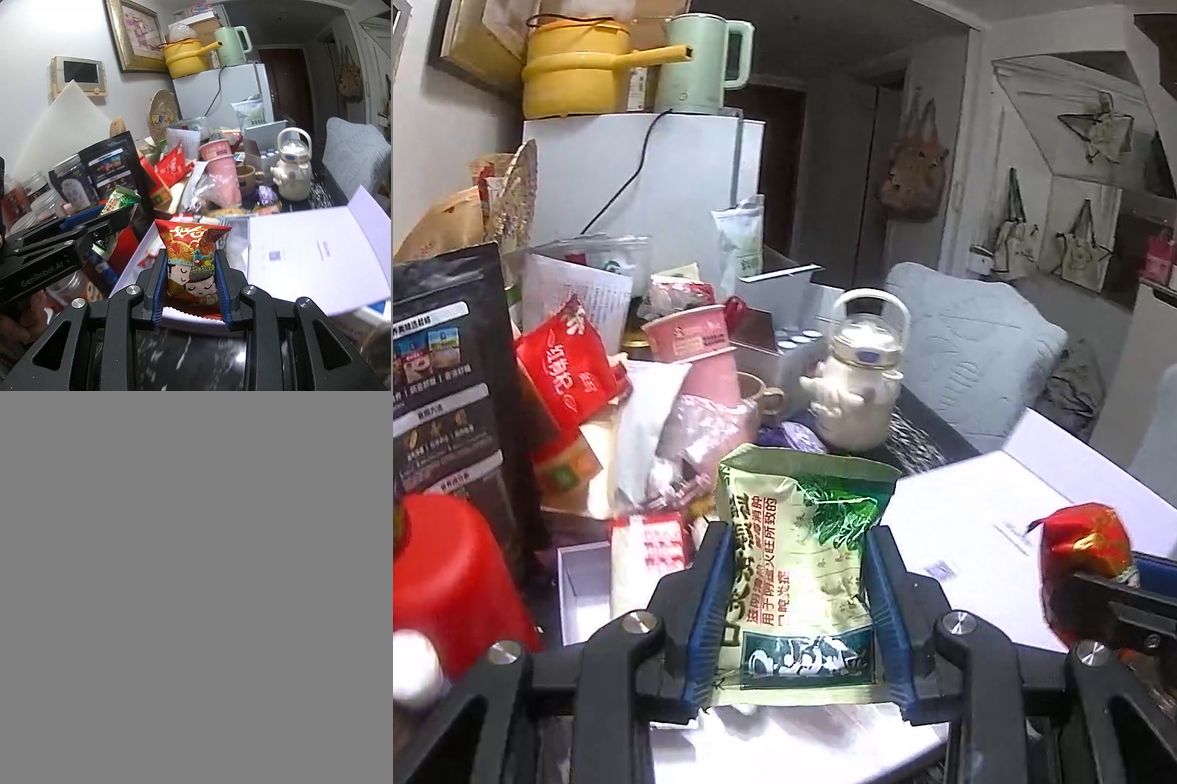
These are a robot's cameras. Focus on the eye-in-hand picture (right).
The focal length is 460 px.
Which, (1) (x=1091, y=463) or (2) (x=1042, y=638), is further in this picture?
(1) (x=1091, y=463)

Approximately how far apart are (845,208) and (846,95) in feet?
3.09

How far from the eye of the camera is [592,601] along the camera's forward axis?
0.31 m

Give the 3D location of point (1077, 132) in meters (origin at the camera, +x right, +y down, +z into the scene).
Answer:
(1.542, -1.414, 1.774)

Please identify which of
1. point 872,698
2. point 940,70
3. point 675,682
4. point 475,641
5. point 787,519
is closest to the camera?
point 675,682

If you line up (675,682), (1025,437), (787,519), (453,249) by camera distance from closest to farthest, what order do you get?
(675,682) < (787,519) < (453,249) < (1025,437)

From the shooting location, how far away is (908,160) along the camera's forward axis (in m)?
2.07

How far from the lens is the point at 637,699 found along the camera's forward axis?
2.34 inches

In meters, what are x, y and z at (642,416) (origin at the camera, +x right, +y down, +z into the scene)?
(-0.125, 0.020, 0.388)

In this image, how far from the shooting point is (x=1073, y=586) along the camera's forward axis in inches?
4.31

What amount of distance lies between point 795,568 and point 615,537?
24.8 centimetres

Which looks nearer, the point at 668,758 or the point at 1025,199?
the point at 668,758

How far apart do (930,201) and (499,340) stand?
2.14 m

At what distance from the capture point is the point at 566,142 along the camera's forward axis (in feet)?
2.44

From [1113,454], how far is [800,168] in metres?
3.24

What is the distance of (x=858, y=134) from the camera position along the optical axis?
293.7cm

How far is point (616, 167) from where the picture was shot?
799 millimetres

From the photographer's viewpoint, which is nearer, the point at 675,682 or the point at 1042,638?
the point at 675,682

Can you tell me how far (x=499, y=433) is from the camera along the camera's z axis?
0.27m

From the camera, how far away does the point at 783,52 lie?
8.351 ft

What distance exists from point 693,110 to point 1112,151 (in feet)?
7.92

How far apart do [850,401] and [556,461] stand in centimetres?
32.3

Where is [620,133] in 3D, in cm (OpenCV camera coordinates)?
(-33.0, -52.4, 77.1)
